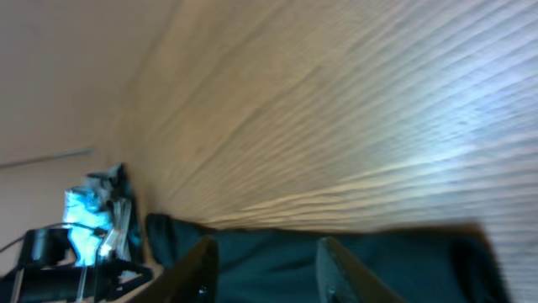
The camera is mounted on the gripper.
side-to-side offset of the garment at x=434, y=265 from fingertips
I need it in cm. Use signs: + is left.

-13.5

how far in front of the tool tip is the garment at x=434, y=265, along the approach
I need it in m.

0.089

